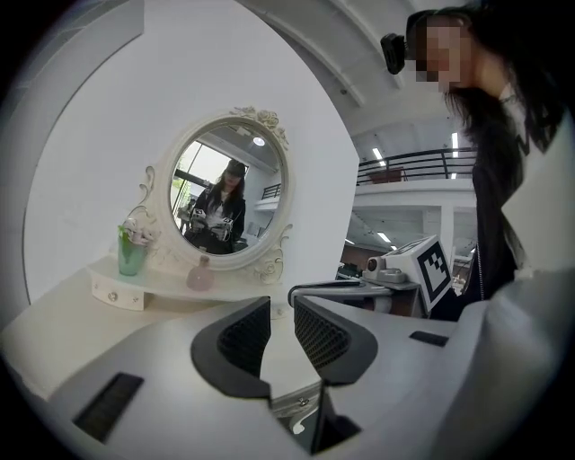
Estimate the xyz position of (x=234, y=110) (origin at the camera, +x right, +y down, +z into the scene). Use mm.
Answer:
(-202, -467, 416)

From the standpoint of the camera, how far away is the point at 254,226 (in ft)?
1.866

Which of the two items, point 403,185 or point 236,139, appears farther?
point 403,185

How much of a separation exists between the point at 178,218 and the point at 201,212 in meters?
0.085

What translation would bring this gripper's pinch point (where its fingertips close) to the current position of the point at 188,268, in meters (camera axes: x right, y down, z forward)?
(-0.341, 0.081, 0.284)

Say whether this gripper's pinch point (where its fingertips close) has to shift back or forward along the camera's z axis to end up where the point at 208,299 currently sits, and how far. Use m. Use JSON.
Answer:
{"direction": "forward", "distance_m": 0.246}

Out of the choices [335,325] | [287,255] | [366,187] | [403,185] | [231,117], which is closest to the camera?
[335,325]

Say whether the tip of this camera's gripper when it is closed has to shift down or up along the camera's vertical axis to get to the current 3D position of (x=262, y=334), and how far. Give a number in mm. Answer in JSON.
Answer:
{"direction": "down", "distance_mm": 31}

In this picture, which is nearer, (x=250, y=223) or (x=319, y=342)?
(x=319, y=342)

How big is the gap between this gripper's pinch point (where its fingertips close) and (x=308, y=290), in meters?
0.018

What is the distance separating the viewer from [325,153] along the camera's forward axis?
0.769m

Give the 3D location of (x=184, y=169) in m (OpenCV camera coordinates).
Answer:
(-0.353, -0.208, 0.385)

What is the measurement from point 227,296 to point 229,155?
52.4 centimetres

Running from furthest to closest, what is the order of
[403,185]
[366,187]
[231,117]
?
[366,187] → [403,185] → [231,117]

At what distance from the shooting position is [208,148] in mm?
426

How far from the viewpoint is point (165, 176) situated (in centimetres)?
32.7

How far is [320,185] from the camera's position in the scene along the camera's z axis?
29.58 inches

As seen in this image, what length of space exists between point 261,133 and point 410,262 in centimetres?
66.3

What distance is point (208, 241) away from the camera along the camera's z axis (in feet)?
1.525

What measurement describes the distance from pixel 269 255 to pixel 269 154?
46.3cm

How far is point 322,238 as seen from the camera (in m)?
0.817

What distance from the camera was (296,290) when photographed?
126 mm

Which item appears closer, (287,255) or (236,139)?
(236,139)

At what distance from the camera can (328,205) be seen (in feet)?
2.688

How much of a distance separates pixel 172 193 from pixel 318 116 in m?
0.907

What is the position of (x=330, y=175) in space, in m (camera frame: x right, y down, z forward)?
(0.282, -0.341, 0.810)

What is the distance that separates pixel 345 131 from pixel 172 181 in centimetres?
124.3
